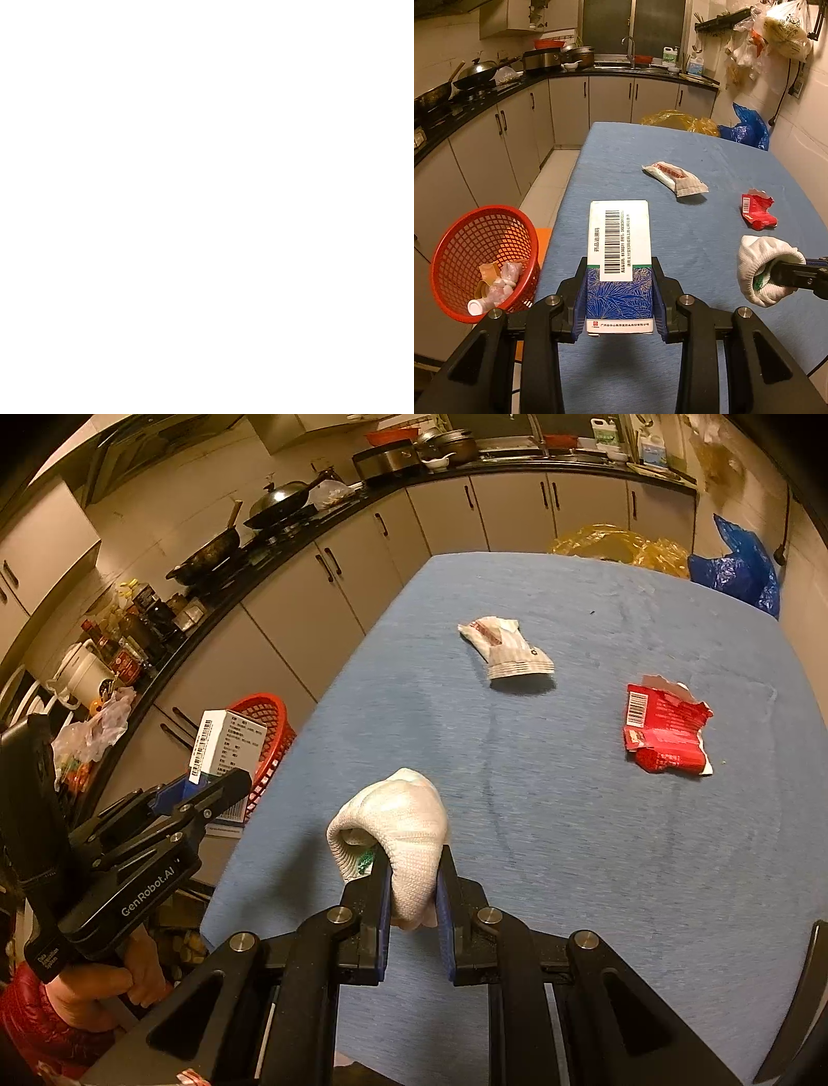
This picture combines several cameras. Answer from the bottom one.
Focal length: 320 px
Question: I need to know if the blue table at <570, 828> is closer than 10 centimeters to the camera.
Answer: no

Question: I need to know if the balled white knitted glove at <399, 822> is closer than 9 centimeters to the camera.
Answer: no

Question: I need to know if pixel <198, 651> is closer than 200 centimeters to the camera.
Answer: yes

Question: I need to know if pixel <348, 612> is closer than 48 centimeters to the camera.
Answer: no

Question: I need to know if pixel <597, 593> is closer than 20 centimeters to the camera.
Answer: no

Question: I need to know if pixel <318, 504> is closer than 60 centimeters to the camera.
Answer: no

